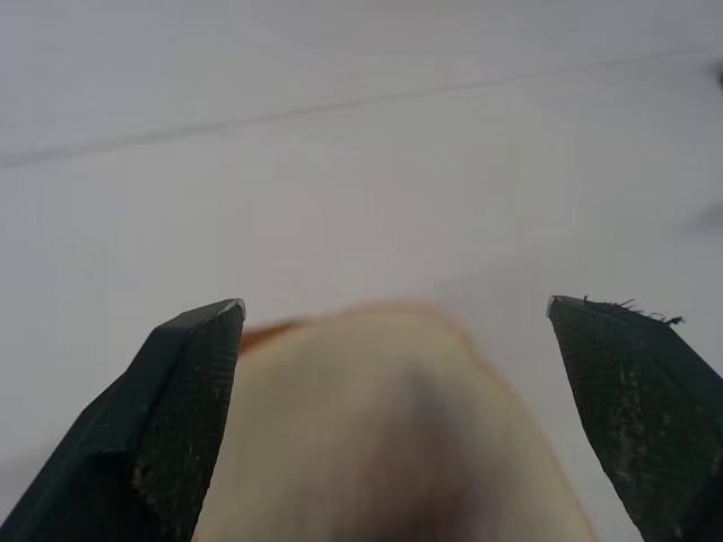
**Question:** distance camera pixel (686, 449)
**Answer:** about 6 centimeters

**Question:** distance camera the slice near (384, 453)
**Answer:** about 14 centimeters

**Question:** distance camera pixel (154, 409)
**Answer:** about 6 centimeters

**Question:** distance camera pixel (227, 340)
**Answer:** about 9 centimeters

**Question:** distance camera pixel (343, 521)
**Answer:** about 13 centimeters

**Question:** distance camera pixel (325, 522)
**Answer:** about 13 centimeters

